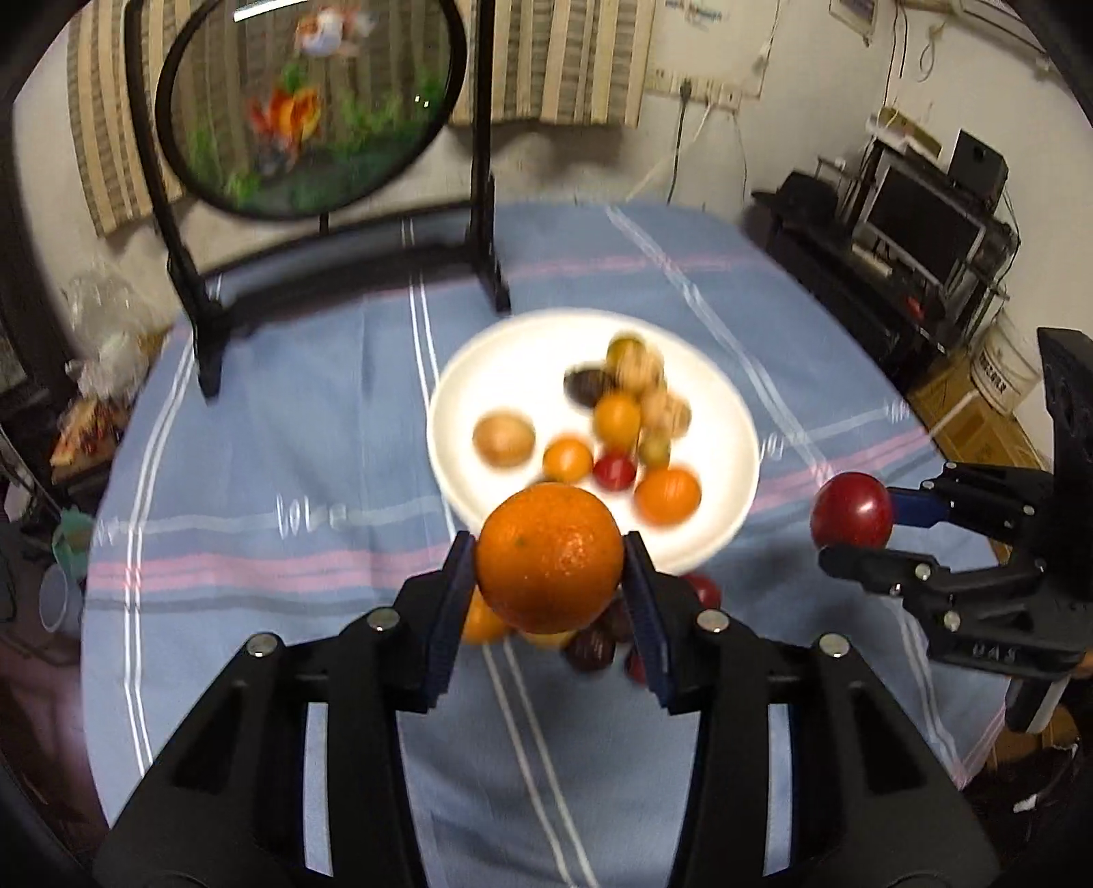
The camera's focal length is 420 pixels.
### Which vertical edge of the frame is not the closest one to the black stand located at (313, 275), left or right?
right

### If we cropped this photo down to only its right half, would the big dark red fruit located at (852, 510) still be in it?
yes

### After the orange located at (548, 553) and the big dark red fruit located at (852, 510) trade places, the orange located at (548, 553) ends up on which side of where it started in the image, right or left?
right

